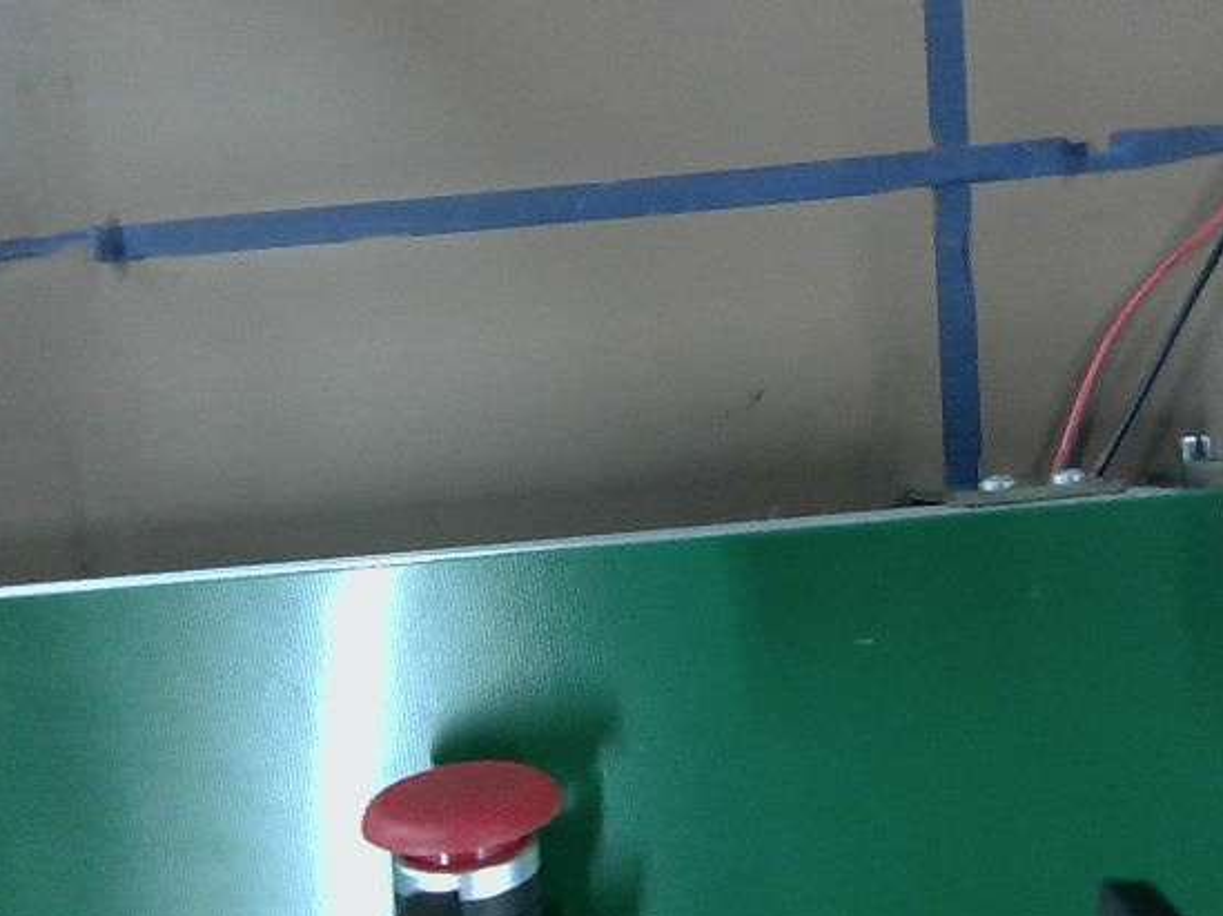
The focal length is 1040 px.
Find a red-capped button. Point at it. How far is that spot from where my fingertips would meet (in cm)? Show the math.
Where the fingertips would meet: pixel (774, 911), depth ≈ 16.0 cm
Red-capped button: pixel (473, 812), depth ≈ 20.7 cm
Ahead = object depth - fingertip depth = 20.7 - 16.0 = 4.7 cm
Right of the fingertips ≈ -5.7 cm
Down from the fingertips ≈ -0.3 cm
Total distance = sqrt(ahead^2 + right^2 + down^2) = sqrt(4.7^2 + (-5.7)^2 + (-0.3)^2) = 7.4 cm
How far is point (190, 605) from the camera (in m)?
0.224
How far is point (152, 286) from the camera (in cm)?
29.1
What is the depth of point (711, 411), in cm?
28.4
